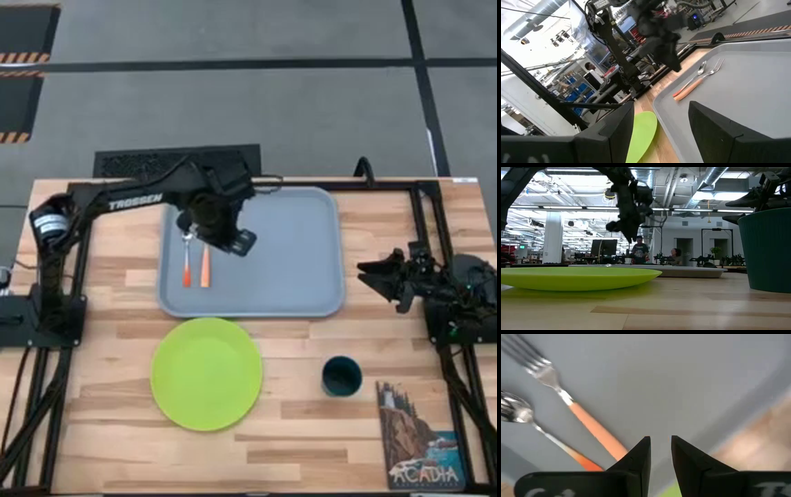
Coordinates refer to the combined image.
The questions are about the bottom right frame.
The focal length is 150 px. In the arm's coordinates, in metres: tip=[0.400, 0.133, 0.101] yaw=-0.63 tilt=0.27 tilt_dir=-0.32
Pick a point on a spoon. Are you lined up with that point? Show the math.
Spoon: at (519, 412)
Going straight down, the gripper lands at: (635, 411)
Offset right in the picture ≈ -0.140 m
Offset up in the picture ≈ 0.008 m
Picture right, in the arm's axes = (cos(yaw), sin(yaw)) = (cos(-0.63), sin(-0.63)) = (0.808, -0.589)
Picture up, in the arm's axes = (-sin(yaw), cos(yaw)) = (0.589, 0.808)
Move = offset right · picture right + offset up · picture up = -0.140 · (0.808, -0.589) + 0.008 · (0.589, 0.808) = (-0.108, 0.089) m
Goal = tip + move = (0.400, 0.133) + (-0.108, 0.089) = (0.292, 0.222) m
Length of the move = √((-0.108)² + 0.089²) = 0.140 m
Lined up (within 0.02 m)? 0.140 ≥ 0.02, so no
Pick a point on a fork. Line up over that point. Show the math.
Fork: at (587, 420)
Going straight down, the gripper lands at: (635, 411)
Offset right in the picture ≈ -0.065 m
Offset up in the picture ≈ -0.006 m
Picture right, in the arm's axes = (cos(yaw), sin(yaw)) = (cos(-0.63), sin(-0.63)) = (0.808, -0.589)
Picture up, in the arm's axes = (-sin(yaw), cos(yaw)) = (0.589, 0.808)
Move = offset right · picture right + offset up · picture up = -0.065 · (0.808, -0.589) + (-0.006) · (0.589, 0.808) = (-0.056, 0.033) m
Goal = tip + move = (0.400, 0.133) + (-0.056, 0.033) = (0.344, 0.166) m
Length of the move = √((-0.056)² + 0.033²) = 0.065 m
Already lined up (within 0.02 m)? 0.065 ≥ 0.02, so no
